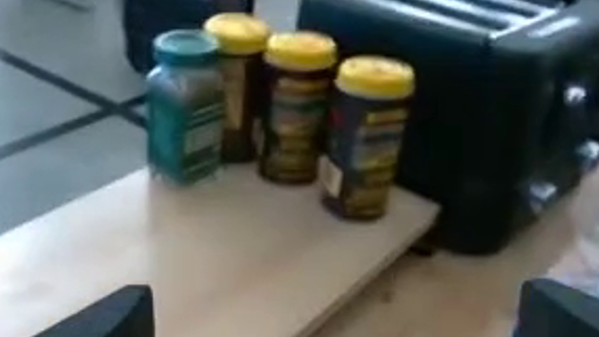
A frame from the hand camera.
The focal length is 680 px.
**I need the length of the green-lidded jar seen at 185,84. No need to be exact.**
I'd put the green-lidded jar seen at 185,84 at 111 mm.

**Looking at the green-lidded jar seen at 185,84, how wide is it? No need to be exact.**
Around 54 mm across.

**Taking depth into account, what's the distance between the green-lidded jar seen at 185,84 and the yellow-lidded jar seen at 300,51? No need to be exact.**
83 mm or so.

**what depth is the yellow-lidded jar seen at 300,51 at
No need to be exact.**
It's 473 mm away.

